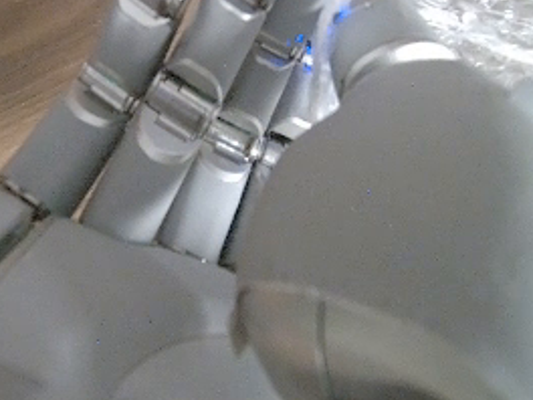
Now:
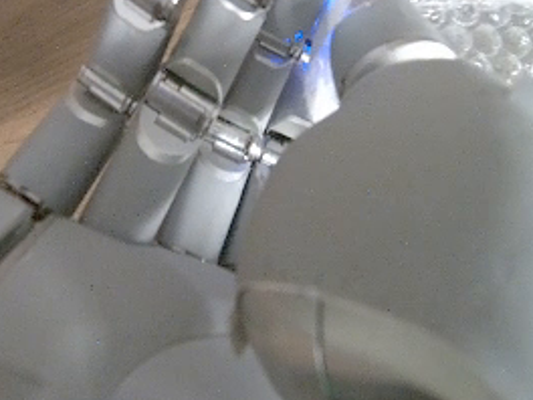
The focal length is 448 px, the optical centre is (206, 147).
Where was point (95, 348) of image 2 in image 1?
moved
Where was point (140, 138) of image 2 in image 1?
moved
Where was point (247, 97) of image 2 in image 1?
moved
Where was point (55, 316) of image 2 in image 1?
moved
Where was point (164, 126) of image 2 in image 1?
moved
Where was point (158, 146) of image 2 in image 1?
moved
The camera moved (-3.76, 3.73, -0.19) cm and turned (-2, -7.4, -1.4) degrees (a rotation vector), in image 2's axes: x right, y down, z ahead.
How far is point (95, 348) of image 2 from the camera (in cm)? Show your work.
Same point in image 1: it moved, so can't triangulate
Depth by eye: about 6.1 cm
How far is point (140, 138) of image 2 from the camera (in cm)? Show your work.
Same point in image 1: it moved, so can't triangulate
Depth by eye: about 9.8 cm
